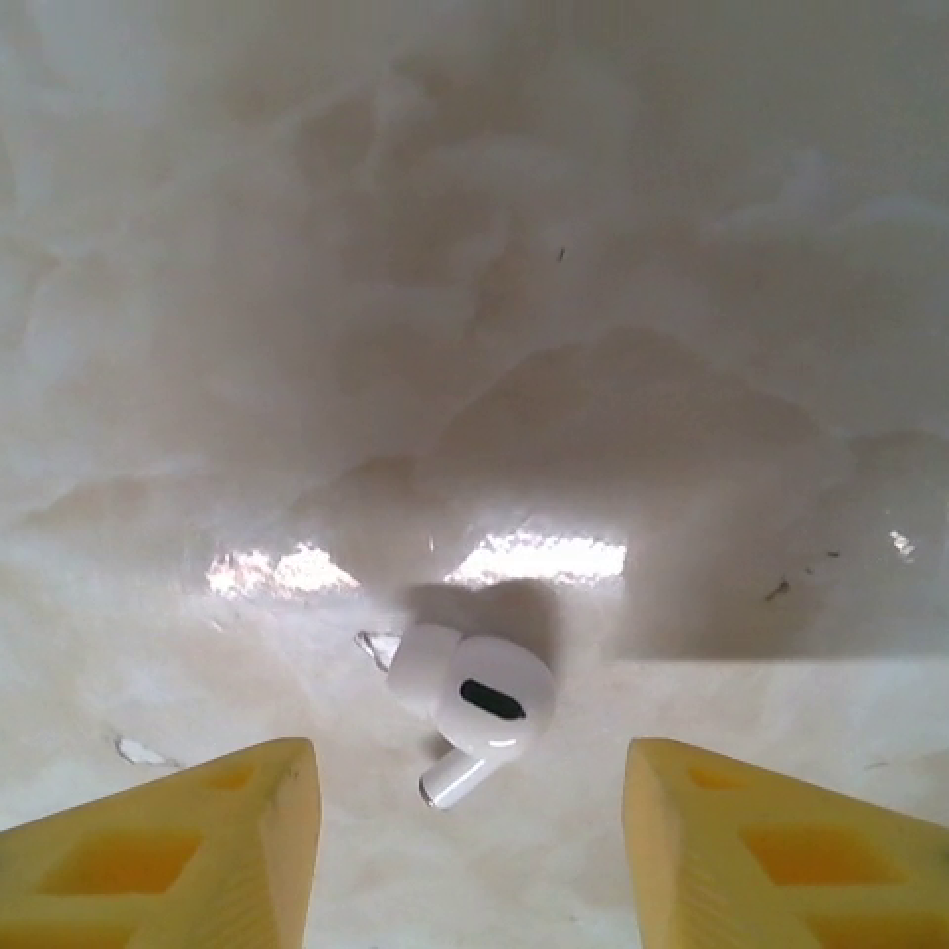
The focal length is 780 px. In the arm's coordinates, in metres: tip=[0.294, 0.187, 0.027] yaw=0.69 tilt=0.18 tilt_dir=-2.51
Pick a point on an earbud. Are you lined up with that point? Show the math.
Earbud: at (481, 687)
Where the gripper would land: (479, 741)
Gap right in the picture ≈ -0.001 m
Gap up in the picture ≈ 0.006 m
Picture right, in the arm's axes = (cos(yaw), sin(yaw)) = (cos(0.69), sin(0.69)) = (0.771, 0.637)
Picture up, in the arm's axes = (-sin(yaw), cos(yaw)) = (-0.637, 0.771)
Move = gap right × picture right + gap up × picture up = -0.001 × (0.771, 0.637) + 0.006 × (-0.637, 0.771) = (-0.005, 0.004) m
Goal = tip + move = (0.294, 0.187) + (-0.005, 0.004) = (0.289, 0.191) m
Distance to move = √((-0.005)² + 0.004²) = 0.006 m
Lined up (within 0.02 m)? 0.006 < 0.02, so yes
